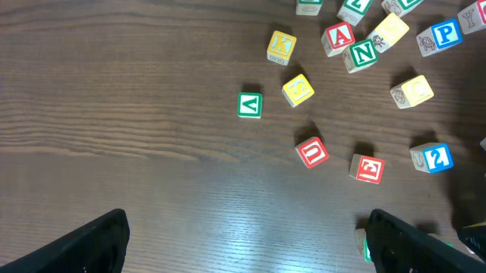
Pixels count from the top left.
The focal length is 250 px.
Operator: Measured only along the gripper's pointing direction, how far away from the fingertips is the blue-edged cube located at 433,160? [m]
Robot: about 0.185m
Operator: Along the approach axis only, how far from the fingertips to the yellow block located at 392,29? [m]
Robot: about 0.258m
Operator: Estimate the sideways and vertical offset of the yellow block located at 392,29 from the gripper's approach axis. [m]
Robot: right: 0.181m / up: 0.059m
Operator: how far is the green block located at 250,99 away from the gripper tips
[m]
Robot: about 0.237m
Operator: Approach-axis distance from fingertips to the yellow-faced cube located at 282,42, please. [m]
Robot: about 0.264m
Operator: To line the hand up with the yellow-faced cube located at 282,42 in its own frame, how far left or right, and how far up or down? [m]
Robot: right: 0.048m / up: 0.043m
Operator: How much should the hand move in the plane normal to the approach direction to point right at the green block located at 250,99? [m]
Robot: right: 0.008m / down: 0.025m
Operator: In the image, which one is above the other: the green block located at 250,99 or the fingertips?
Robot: the green block located at 250,99
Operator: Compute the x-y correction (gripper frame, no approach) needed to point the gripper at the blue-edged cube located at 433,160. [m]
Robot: right: 0.230m / down: 0.085m
